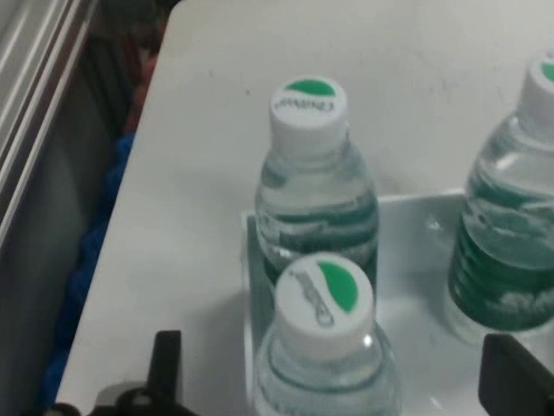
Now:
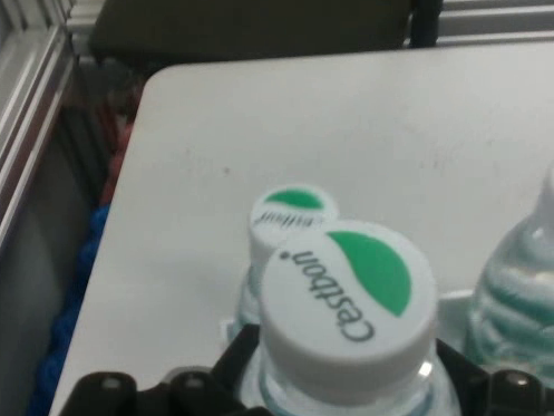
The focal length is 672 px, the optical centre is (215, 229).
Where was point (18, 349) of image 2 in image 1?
[47, 266]
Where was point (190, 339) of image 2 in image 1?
[210, 241]
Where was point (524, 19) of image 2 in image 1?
out of view
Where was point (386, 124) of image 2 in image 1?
[399, 51]
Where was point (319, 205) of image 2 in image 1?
[331, 93]
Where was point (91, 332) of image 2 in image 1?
[122, 234]
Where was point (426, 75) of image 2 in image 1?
[440, 5]
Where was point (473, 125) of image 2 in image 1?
[481, 52]
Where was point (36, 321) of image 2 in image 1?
[63, 242]
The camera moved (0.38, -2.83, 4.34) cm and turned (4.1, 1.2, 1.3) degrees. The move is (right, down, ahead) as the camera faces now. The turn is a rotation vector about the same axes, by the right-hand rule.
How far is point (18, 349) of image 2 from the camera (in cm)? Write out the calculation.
In image 1: (47, 266)
Lens distortion: small
Without the rotation = (47, 266) rotated by (-4.1, -1.2, -1.3) degrees = (32, 319)
Parallax in y = 319 - 349 = -30 px
Pixels from centre = 319 - 229 = 90 px
Depth = (focal length * move down - pixels from centre * move ahead) / parallax = (672 * (-2.83) - 90 * 4.34) / (-30) = (-1901.76 - 390.6) / (-30) = -2292.36 / (-30) = 76.4 cm
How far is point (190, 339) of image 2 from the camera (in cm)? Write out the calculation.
In image 1: (210, 241)
Lens distortion: small
Without the rotation = (210, 241) rotated by (-4.1, -1.2, -1.3) degrees = (197, 290)
Parallax in y = 290 - 339 = -49 px
Pixels from centre = 290 - 229 = 61 px
Depth = (focal length * move down - pixels from centre * move ahead) / parallax = (672 * (-2.83) - 61 * 4.34) / (-49) = (-1901.76 - 264.74) / (-49) = -2166.5 / (-49) = 44.2 cm
